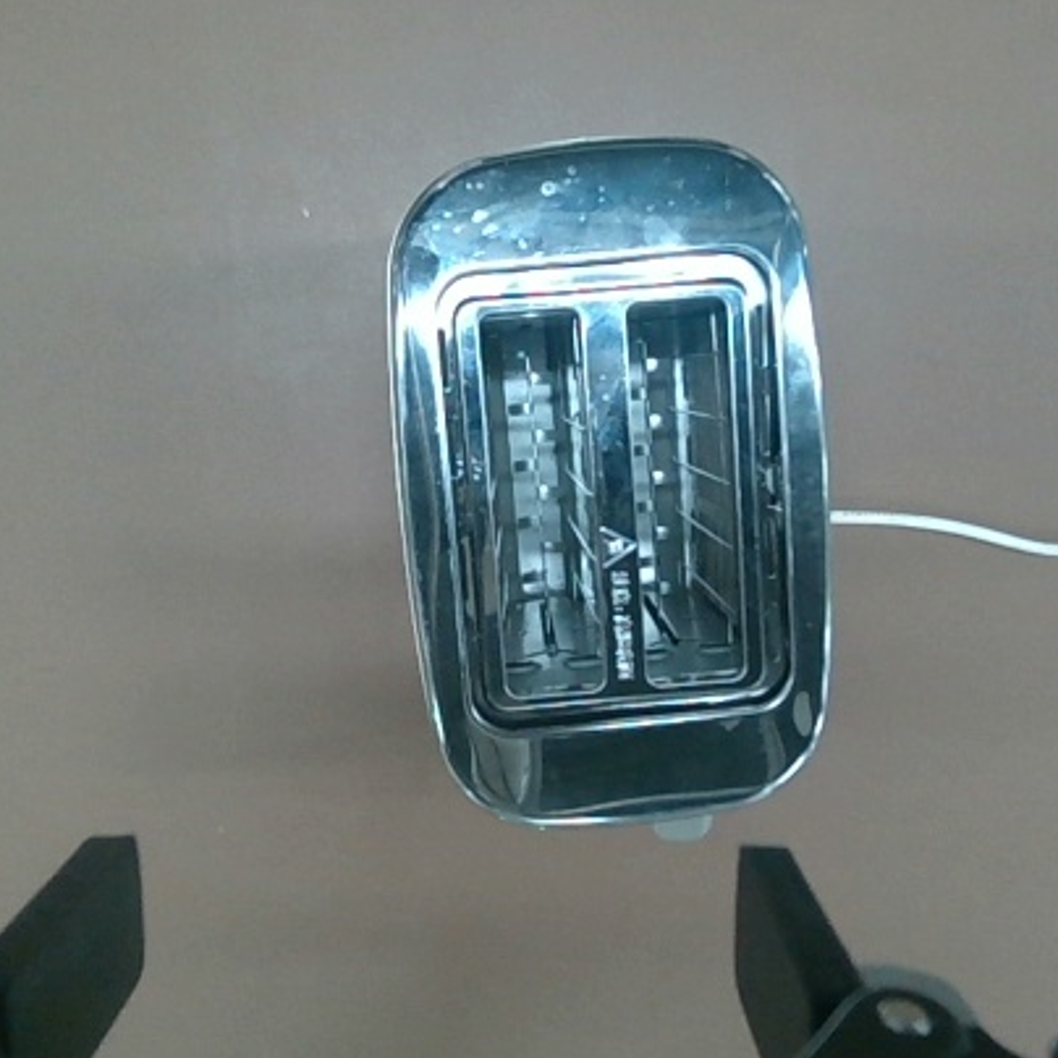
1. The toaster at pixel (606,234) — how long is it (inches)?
Around 10 in.
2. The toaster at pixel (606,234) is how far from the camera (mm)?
Around 350 mm.
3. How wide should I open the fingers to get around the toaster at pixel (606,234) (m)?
Around 0.15 m.
